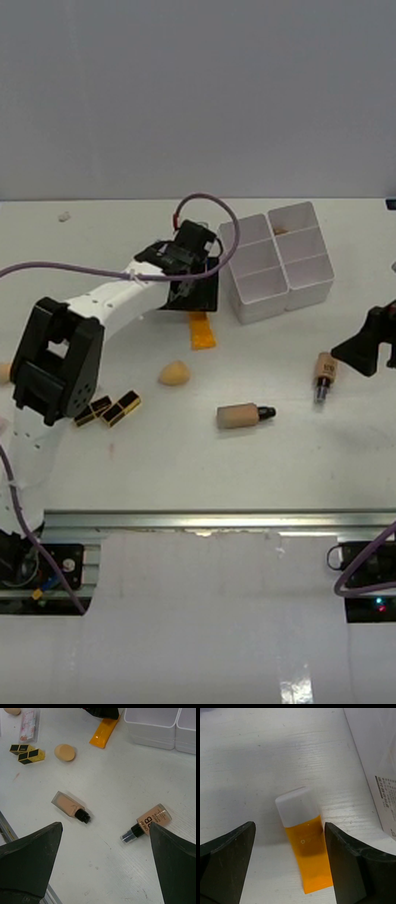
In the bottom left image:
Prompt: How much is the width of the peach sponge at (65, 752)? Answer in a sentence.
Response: My estimate is 49 mm.

